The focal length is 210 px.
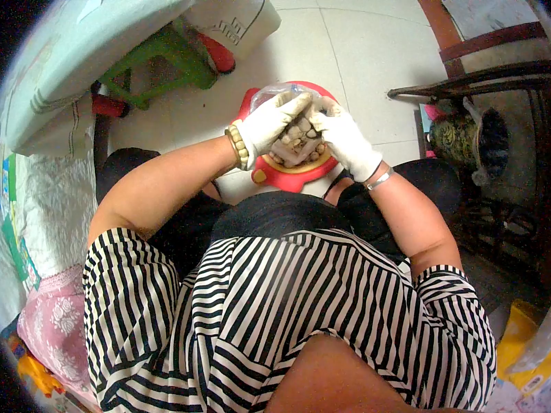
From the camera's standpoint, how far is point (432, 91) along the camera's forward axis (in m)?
0.50

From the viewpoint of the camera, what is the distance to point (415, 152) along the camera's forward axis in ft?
2.24

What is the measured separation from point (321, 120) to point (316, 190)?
405mm

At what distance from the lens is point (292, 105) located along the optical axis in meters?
0.28

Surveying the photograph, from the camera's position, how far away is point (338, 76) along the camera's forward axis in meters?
0.62

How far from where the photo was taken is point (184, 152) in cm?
25.2

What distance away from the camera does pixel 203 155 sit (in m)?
0.27

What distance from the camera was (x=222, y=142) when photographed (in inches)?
11.09

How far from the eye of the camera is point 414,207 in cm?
27.7

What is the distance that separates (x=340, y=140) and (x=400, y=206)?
0.14 metres

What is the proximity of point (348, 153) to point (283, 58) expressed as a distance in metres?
0.53

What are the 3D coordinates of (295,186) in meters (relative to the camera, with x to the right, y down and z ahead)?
(0.057, -0.058, 0.604)

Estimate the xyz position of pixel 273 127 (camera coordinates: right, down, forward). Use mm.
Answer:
(-4, -115, 291)

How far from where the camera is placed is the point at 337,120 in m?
0.30

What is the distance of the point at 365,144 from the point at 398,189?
8.8 centimetres

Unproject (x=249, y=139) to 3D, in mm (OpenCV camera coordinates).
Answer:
(-38, -96, 290)
